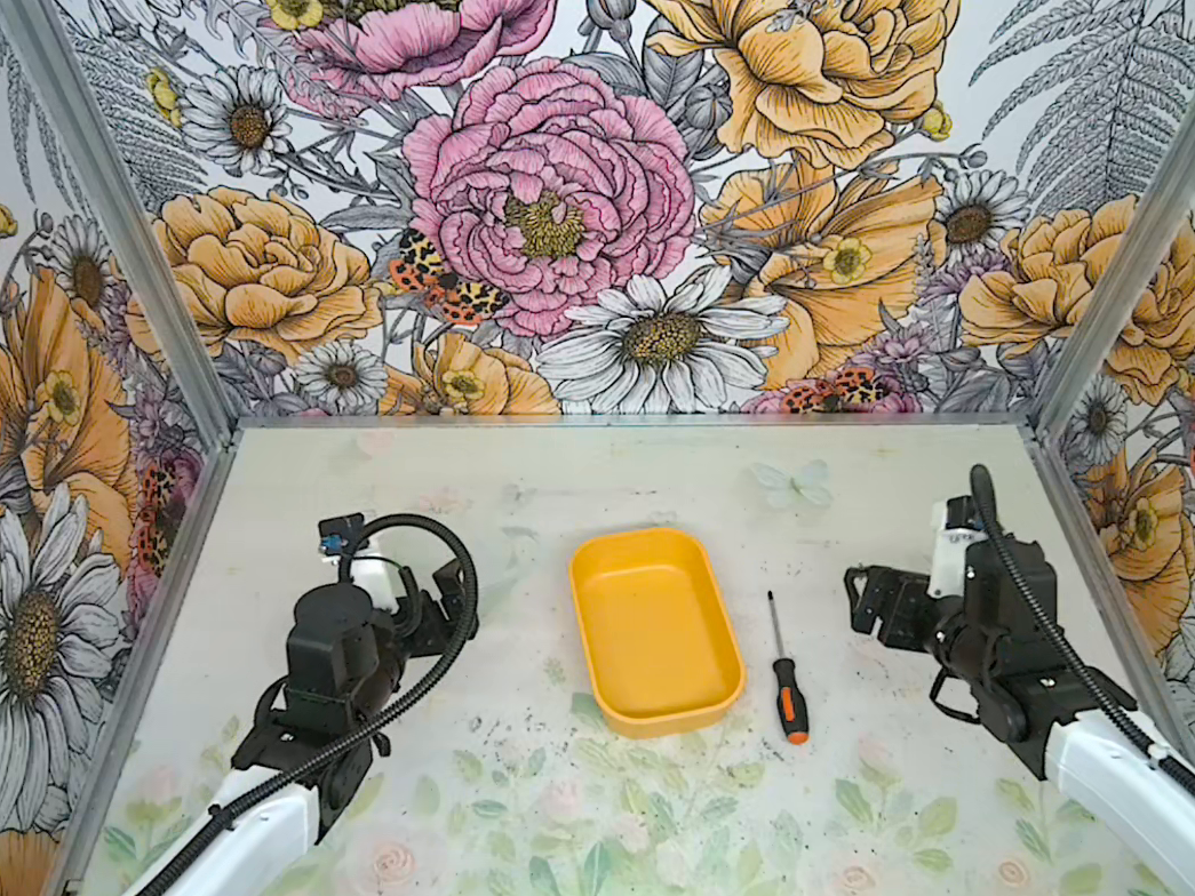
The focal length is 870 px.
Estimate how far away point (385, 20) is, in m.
0.87
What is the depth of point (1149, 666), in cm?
104.8
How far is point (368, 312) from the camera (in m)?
1.14
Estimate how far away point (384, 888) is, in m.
0.84
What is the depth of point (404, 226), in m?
1.04
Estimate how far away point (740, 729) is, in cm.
93.6
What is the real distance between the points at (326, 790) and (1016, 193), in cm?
96.8
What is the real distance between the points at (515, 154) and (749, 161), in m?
0.26
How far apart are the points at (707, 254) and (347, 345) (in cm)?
49.7
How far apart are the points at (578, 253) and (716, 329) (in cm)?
21.8
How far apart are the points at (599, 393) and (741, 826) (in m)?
0.63
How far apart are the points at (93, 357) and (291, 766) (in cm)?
62.0
